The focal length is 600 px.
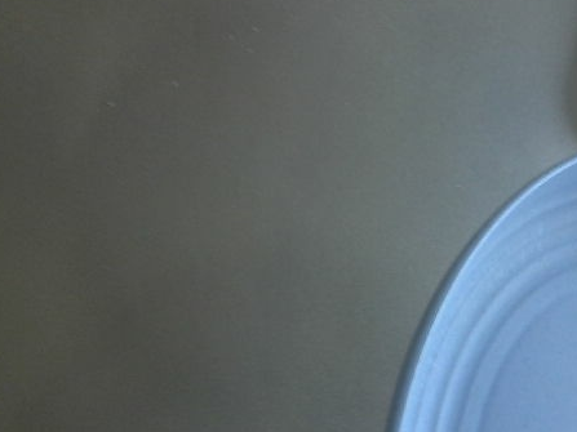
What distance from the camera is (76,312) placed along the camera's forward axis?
0.754 feet

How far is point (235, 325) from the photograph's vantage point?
0.832 ft

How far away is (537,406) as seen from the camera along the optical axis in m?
0.190

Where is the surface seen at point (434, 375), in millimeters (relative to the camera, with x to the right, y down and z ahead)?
(43, 48, 177)

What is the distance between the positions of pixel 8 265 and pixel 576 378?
0.200 metres

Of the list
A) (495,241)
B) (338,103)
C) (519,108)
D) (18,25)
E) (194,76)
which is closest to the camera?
(495,241)

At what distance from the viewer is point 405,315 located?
11.28 inches

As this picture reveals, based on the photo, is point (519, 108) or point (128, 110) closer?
point (128, 110)

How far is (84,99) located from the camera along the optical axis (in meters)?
0.230

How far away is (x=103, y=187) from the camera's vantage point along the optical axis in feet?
0.764

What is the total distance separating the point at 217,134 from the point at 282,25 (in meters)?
0.057

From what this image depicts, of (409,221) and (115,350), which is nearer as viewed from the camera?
(115,350)

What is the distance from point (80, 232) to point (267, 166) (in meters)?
0.079

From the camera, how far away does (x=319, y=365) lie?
0.269 metres

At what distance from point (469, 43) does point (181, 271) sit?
183 mm

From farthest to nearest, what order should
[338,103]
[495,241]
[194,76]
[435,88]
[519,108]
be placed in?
[519,108], [435,88], [338,103], [194,76], [495,241]

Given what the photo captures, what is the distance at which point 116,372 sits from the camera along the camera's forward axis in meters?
0.236

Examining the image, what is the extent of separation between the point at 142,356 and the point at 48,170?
0.258 ft

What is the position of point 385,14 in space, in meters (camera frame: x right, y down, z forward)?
(0.046, -0.095, 0.280)

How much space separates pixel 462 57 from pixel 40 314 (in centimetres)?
22.4

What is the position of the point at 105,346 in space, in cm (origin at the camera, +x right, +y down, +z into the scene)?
(-6.9, 4.9, 23.4)

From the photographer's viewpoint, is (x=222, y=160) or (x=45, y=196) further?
(x=222, y=160)

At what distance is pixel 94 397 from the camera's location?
23.3 cm
